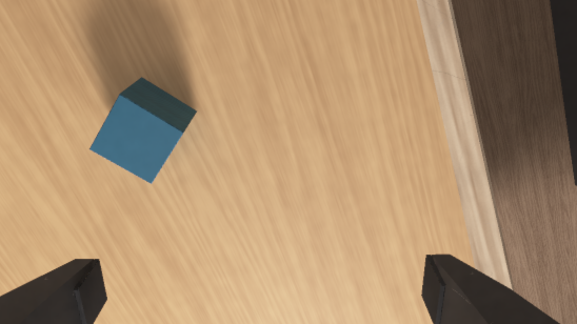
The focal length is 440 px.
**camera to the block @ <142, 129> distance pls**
19.1 centimeters.

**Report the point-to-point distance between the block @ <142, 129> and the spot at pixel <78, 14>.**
6.4 centimeters.

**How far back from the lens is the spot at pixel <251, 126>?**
22.3 centimeters.

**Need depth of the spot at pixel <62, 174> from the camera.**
23.4 centimeters.

